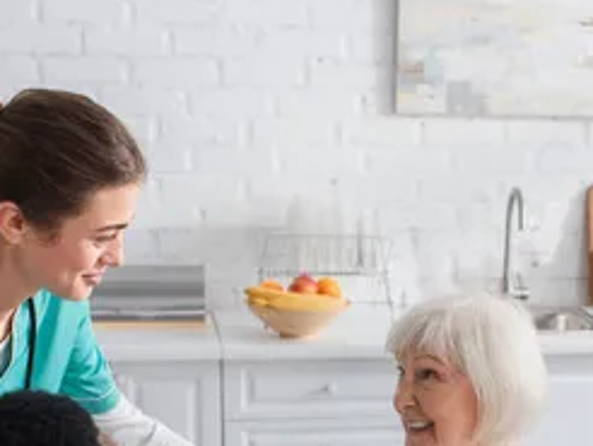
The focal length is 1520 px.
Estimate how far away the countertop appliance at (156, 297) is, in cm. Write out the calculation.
Opposite edges: (92, 296), (206, 296)
True size ≈ 30.6 cm
Size in pixels = 206 - 92 = 114 px
Distance from the camera = focal length × true size / size in pixels = 1520 × 30.6 / 114 = 408.0 cm
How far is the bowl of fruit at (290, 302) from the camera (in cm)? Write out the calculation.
Opposite edges: (250, 311), (346, 298)
True size ≈ 25.0 cm
Size in pixels = √((346 - 250)² + (311 - 298)²) = 97 px
Distance from the camera = focal length × true size / size in pixels = 1520 × 25.0 / 97 = 391.8 cm
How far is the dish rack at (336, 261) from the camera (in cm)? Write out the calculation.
Opposite edges: (257, 261), (388, 271)
True size ≈ 37.4 cm
Size in pixels = √((388 - 257)² + (271 - 261)²) = 131 px
Distance from the camera = focal length × true size / size in pixels = 1520 × 37.4 / 131 = 434.0 cm
